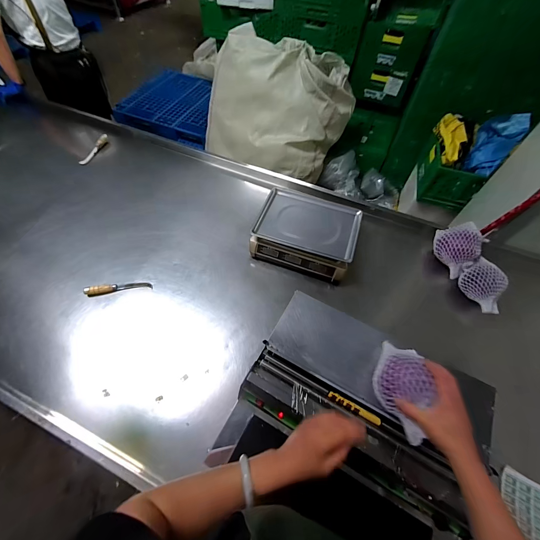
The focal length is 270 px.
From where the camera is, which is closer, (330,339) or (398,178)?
(330,339)

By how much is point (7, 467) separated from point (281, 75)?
2.239 meters

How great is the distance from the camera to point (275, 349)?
61.2 cm

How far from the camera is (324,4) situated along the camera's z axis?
1.575m

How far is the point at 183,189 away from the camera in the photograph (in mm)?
1060

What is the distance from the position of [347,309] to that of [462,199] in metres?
0.912

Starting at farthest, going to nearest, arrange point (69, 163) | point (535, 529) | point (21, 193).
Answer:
point (69, 163)
point (21, 193)
point (535, 529)

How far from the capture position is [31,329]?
75.9 centimetres

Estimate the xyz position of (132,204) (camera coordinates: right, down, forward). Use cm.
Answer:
(-52.9, -25.0, 102.4)

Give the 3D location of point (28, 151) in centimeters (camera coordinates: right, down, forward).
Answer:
(-112.6, -55.1, 124.2)

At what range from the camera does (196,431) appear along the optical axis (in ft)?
2.181

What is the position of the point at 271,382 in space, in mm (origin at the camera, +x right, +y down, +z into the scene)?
(3, 248, 584)

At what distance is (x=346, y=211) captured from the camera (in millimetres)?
933

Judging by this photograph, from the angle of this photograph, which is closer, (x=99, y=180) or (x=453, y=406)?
(x=453, y=406)

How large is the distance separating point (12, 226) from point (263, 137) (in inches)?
48.75

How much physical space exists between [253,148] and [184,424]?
1445mm

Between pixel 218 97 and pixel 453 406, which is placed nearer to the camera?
pixel 453 406

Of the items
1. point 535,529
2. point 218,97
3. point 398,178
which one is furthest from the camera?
point 398,178

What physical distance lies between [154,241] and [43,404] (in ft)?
1.830

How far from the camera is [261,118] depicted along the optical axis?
5.013ft

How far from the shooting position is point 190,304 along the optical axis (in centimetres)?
85.0

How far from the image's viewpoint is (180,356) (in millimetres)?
751

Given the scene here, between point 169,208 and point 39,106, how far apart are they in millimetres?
1091
